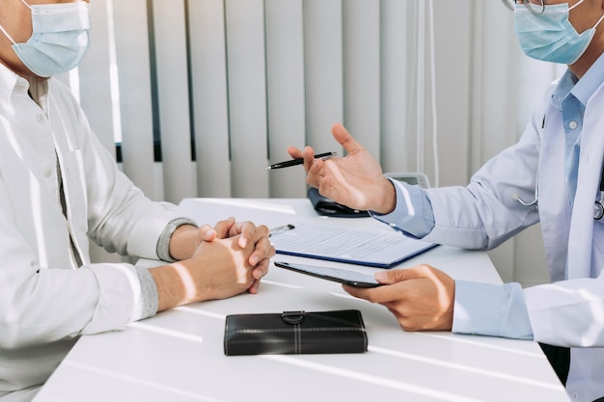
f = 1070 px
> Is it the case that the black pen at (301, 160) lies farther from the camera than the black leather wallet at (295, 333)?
yes
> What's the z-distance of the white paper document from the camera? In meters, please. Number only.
1.78
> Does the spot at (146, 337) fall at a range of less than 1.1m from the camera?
no
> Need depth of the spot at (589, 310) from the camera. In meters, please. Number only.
1.45
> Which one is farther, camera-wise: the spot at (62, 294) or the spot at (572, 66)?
spot at (572, 66)
